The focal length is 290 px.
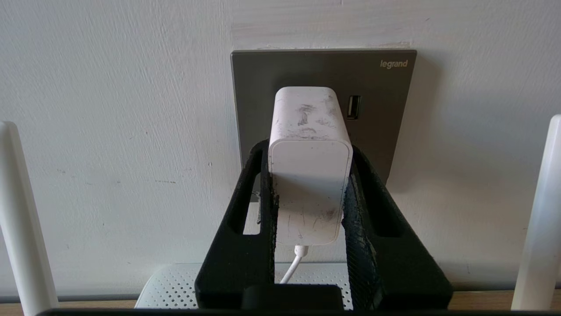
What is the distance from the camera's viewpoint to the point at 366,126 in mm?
156

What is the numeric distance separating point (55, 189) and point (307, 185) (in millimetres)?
171

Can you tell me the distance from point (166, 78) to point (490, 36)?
0.556 ft

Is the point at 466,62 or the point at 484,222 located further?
the point at 484,222

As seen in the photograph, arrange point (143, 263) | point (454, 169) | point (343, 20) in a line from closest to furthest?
point (343, 20) < point (454, 169) < point (143, 263)

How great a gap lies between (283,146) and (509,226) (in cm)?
19.9

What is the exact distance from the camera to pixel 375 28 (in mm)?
142

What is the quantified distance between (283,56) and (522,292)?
162 millimetres

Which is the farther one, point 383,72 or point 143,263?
point 143,263

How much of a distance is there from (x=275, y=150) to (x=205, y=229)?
12.7 centimetres

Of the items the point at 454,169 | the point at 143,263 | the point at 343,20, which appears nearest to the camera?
the point at 343,20

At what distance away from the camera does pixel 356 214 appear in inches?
3.57

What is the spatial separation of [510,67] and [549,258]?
0.10 metres

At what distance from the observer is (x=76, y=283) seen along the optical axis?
0.23 metres

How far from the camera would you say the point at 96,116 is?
0.16m

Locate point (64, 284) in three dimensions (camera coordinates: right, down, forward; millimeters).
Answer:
(-170, 98, 227)

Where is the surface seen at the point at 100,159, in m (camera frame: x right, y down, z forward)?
(-0.109, -0.001, 0.175)

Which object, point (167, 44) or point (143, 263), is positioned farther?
point (143, 263)

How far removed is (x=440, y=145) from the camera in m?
0.17

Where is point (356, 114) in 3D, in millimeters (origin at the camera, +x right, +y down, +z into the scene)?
(41, -25, 152)

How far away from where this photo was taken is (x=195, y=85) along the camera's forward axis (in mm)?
156

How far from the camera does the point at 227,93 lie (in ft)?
0.52

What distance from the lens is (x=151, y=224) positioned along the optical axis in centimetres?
20.0
